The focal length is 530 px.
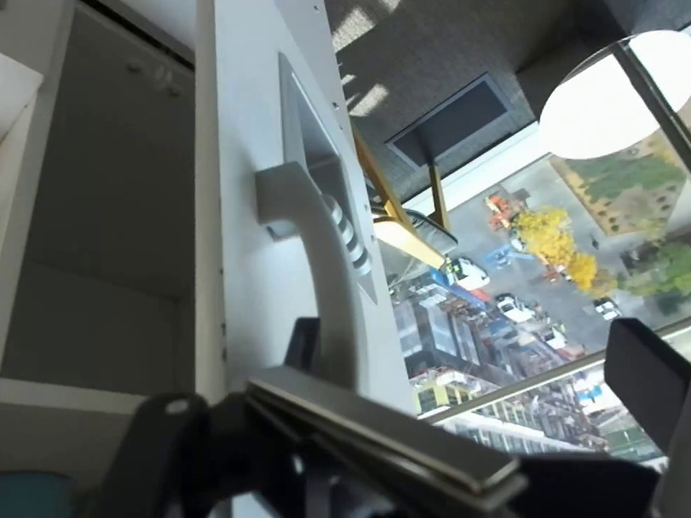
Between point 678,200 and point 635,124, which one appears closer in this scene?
point 635,124

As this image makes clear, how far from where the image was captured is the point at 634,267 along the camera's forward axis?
1.938m

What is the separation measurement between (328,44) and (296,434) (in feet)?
1.785

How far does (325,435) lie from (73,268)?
0.543 metres

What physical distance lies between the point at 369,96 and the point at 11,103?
149.1 cm

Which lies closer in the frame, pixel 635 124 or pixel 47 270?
pixel 47 270

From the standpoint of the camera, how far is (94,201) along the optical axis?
475mm

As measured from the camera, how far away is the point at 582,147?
1.582 meters

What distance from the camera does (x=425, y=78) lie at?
5.413 feet

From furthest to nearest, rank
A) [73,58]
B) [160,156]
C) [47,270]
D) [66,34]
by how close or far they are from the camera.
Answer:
[47,270] > [160,156] > [73,58] > [66,34]

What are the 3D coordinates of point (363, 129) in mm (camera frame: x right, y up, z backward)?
(60, 439, -1787)

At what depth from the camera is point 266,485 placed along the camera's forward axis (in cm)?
10.7

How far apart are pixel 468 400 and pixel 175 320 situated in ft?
5.804

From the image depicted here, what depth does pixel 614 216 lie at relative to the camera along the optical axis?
6.403 ft

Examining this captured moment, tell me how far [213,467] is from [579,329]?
2.208 meters

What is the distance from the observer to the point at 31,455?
261mm

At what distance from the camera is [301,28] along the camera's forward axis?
0.529 metres

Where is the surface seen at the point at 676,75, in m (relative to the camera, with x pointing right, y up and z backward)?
(0.955, 0.531, -1.490)

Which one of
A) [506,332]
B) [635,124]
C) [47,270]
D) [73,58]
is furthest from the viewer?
[506,332]

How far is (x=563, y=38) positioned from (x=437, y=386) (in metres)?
1.354

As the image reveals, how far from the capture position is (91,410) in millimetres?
226

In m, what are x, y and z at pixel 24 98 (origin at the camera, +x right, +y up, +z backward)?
(-0.163, 0.082, -0.277)

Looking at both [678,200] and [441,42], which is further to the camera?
[678,200]
